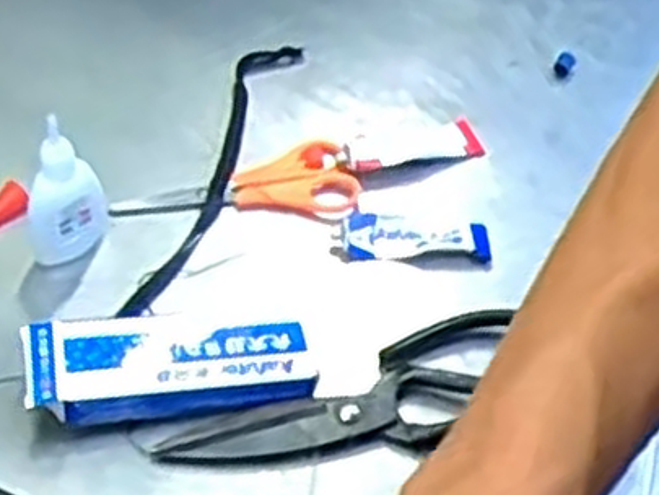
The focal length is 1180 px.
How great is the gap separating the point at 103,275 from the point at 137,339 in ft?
0.225

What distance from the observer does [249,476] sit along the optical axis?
50.2 cm

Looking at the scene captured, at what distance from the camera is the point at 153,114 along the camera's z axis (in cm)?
65.1

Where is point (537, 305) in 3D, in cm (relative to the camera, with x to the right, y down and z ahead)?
(6.6, 1.8, 37.8)

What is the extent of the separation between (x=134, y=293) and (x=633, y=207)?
269 millimetres

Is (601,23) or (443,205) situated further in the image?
(601,23)

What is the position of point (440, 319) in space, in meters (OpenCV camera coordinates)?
(0.053, 0.035, 0.574)

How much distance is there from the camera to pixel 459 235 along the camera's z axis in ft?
1.964

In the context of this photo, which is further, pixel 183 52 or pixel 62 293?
pixel 183 52

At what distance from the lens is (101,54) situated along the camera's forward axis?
2.392ft

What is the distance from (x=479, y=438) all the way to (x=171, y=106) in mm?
356

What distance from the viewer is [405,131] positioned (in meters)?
0.651

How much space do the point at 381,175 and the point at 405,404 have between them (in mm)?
138

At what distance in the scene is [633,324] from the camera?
0.361 meters

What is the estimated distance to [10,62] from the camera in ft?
2.334

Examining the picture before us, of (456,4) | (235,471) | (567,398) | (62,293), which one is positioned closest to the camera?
(567,398)

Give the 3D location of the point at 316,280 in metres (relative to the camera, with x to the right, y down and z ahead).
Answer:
(-0.006, 0.016, 0.575)

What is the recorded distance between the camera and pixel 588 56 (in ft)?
2.299

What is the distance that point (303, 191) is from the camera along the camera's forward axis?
61.8 cm

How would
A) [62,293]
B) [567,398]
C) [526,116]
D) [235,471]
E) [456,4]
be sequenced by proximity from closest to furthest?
1. [567,398]
2. [235,471]
3. [62,293]
4. [526,116]
5. [456,4]

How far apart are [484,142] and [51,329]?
26.9cm

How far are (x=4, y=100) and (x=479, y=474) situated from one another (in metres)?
0.469

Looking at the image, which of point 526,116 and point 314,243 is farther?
point 526,116
